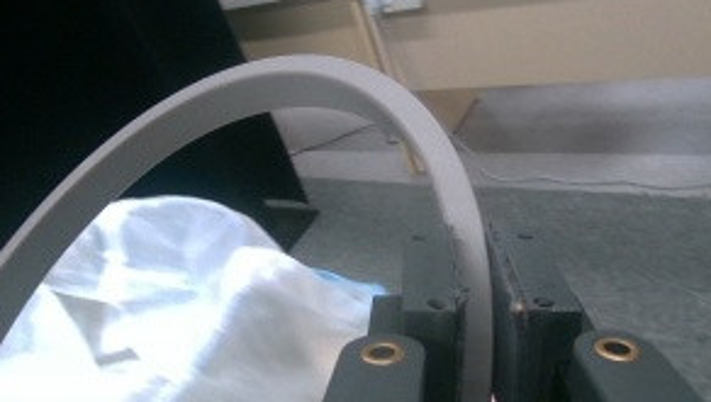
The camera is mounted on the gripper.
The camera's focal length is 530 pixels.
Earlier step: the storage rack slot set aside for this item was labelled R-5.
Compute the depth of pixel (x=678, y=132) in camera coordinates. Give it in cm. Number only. 162
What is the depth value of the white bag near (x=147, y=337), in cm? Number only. 34
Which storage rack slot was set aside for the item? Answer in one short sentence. The item's storage rack slot was R-5.
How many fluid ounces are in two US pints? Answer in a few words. 32 US fluid ounces
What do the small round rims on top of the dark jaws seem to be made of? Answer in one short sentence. They seem to be made of a brass-coloured metal.
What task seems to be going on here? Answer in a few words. Gripping a curved grey band
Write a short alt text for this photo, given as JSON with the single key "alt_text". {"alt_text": "A dark two-jaw gripper holds a curved grey band, with crumpled white material to the left and a grey floor behind."}
